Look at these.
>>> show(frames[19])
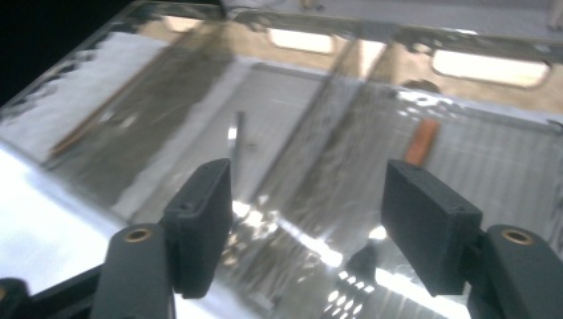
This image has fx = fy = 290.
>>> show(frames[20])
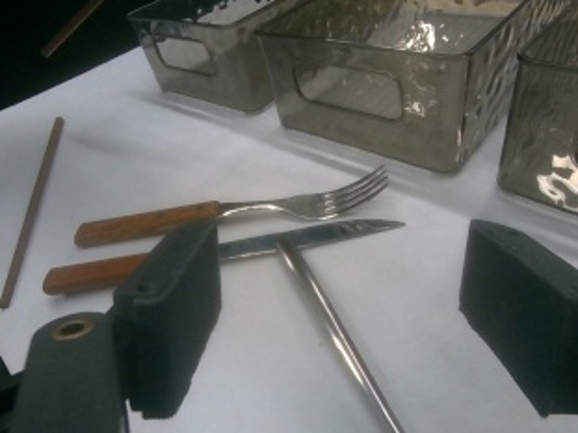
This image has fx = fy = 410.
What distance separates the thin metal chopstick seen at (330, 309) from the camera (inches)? About 7.7 inches
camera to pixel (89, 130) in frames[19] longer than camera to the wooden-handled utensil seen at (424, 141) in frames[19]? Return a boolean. True
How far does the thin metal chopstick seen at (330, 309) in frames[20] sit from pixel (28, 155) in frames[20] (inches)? About 13.4 inches
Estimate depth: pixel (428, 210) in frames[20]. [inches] About 9.0 inches
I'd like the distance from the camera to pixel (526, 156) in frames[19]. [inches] About 9.6 inches
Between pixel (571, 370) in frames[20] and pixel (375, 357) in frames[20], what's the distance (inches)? About 4.5 inches
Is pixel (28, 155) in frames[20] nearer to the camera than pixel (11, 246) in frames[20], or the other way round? Pixel (11, 246) in frames[20]
